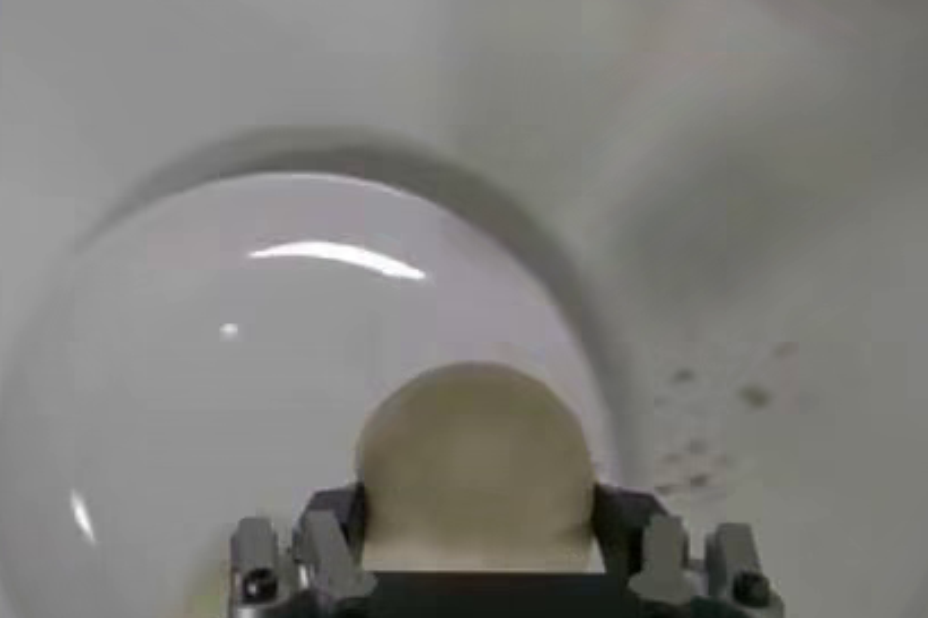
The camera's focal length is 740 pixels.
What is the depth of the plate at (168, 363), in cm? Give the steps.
Real size ≈ 30.6 cm
Edge pixels: (9, 582), (505, 254)
Apparent size = √((505 - 9)² + (582 - 254)²) = 595 px
Distance = focal length × real size / apparent size = 740 × 30.6 / 595 = 38.1 cm
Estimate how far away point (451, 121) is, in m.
0.375
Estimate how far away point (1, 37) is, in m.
0.356
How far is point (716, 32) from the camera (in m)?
0.376
